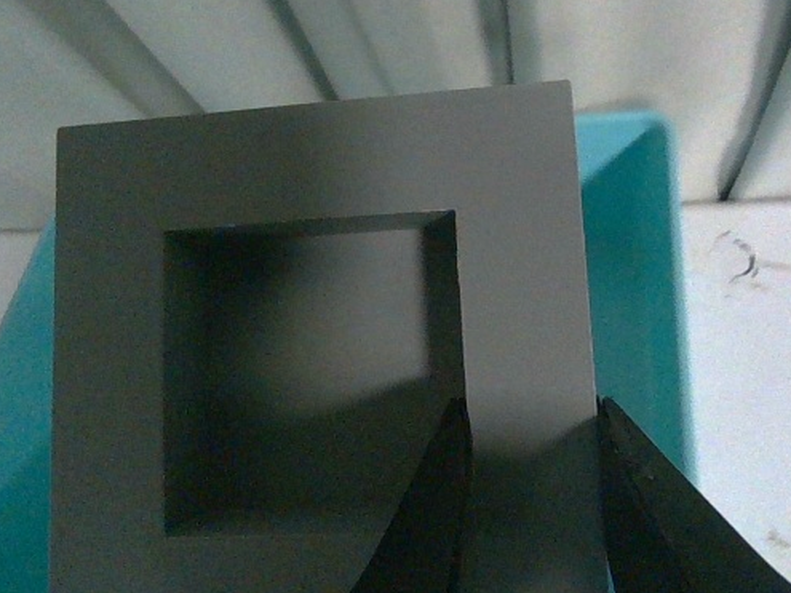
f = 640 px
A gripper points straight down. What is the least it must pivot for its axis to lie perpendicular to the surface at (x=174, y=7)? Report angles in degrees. 89°
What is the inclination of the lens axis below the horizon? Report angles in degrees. 60°
